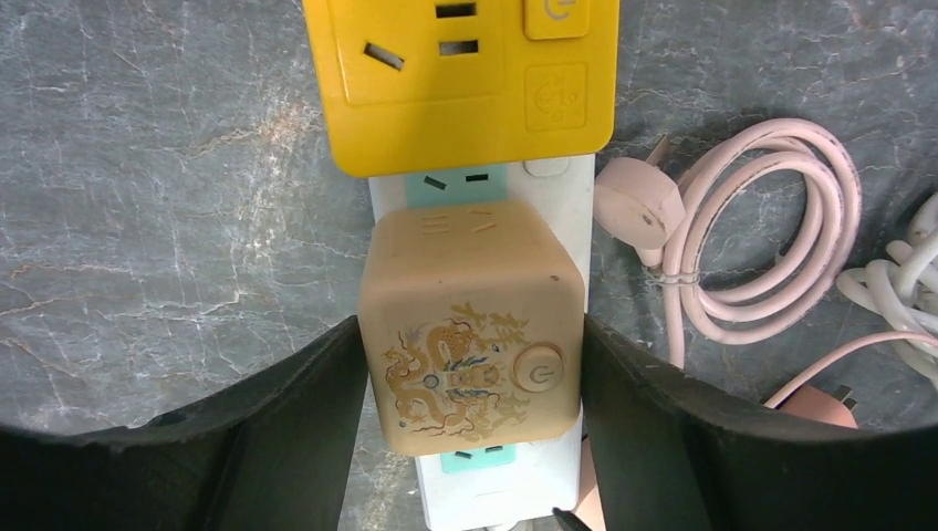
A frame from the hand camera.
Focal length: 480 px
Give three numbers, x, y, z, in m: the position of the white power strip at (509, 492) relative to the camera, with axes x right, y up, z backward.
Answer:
0.016, -0.109, -0.229
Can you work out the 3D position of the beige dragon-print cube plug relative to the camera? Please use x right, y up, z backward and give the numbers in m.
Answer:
-0.001, -0.006, -0.113
